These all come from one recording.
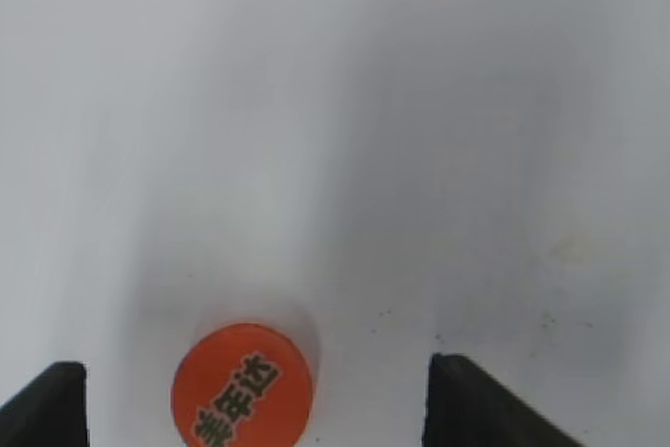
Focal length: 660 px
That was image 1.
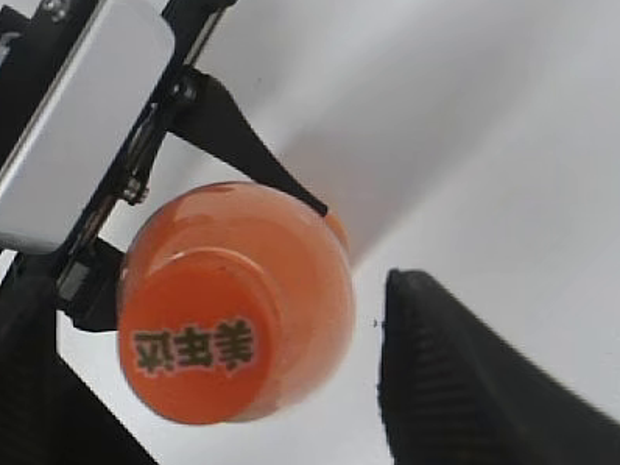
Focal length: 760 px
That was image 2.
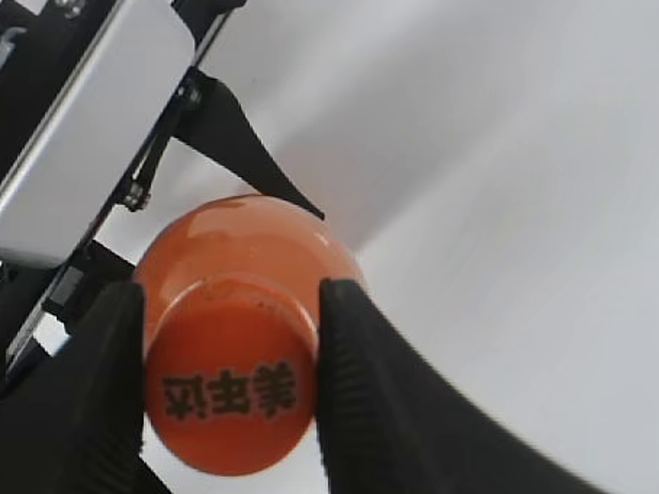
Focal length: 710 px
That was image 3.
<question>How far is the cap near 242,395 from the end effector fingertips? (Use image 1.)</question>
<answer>1.9cm</answer>
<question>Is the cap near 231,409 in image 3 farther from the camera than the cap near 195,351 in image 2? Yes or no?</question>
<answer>no</answer>
